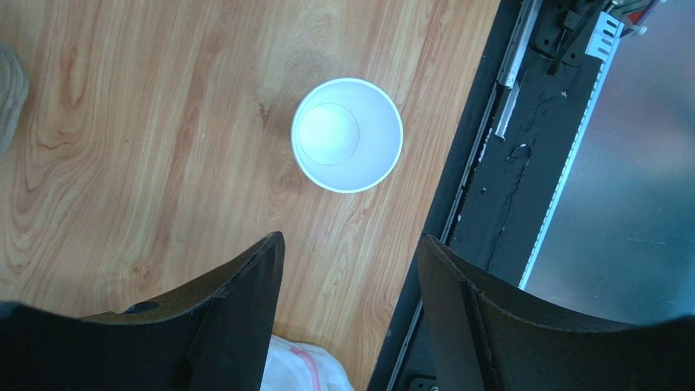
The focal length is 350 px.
- How far is point (626, 30) from me, looking through this camera?
1: 22.0 centimeters
2: 42.3 centimeters
3: 156.5 centimeters
4: 81.3 centimeters
- 2
- How far is point (602, 123) from me, looking through this camera?
1: 66.4 centimeters
2: 43.9 centimeters
- 2
- How far is the cup located at (347, 136) from me, looking through this camera?
1: 36.2 centimeters
2: 57.8 centimeters
3: 22.7 centimeters
4: 92.1 centimeters
- 1
- How far is point (452, 339) from me, looking through this camera?
1: 17.2 centimeters
2: 55.4 centimeters
3: 30.9 centimeters
4: 9.6 centimeters
- 4
- How far is point (378, 284) from me, looking through this camera?
1: 40.9 centimeters
2: 19.6 centimeters
3: 4.5 centimeters
4: 9.4 centimeters
- 1
- How far is point (419, 327) from me, looking through this camera?
1: 43.4 centimeters
2: 18.3 centimeters
3: 28.2 centimeters
4: 66.9 centimeters
- 1
